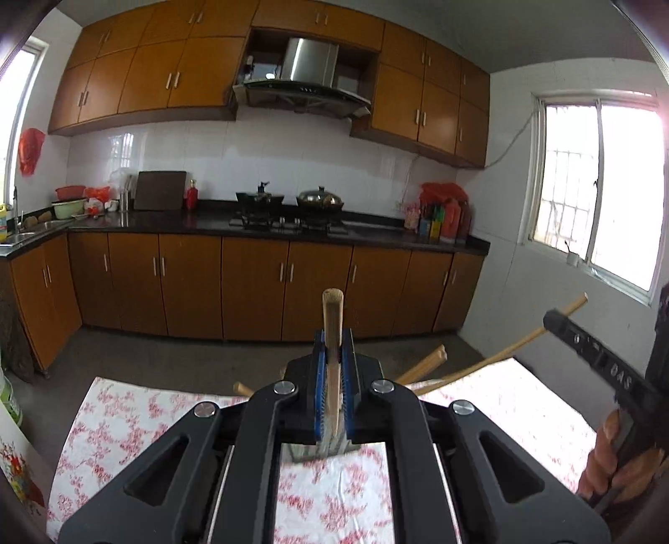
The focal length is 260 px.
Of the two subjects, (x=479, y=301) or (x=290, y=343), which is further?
(x=479, y=301)

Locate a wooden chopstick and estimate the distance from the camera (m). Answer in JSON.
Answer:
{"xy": [333, 318], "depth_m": 0.103}

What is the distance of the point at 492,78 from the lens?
4.962ft

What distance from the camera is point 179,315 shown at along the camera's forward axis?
53.76 inches

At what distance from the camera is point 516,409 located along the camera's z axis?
482 mm

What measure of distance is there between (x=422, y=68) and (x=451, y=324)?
208.4cm

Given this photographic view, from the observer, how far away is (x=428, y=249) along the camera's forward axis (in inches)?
66.08

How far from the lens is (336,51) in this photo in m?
1.29

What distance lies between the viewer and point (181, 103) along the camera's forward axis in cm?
111.0

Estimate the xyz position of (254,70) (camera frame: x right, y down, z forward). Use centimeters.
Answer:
(-59.6, -150.0, 142.6)

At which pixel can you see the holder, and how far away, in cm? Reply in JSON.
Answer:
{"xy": [317, 449], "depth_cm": 34.3}

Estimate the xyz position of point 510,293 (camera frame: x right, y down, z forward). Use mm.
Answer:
(1329, 165, 1612)

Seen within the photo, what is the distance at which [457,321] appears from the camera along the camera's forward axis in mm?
2024

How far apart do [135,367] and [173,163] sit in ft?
4.68

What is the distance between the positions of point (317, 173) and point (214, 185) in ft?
2.59

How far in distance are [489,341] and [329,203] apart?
1639 millimetres

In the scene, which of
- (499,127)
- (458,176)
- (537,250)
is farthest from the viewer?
(458,176)

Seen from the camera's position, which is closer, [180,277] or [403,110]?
[180,277]

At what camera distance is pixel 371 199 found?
6.747 ft
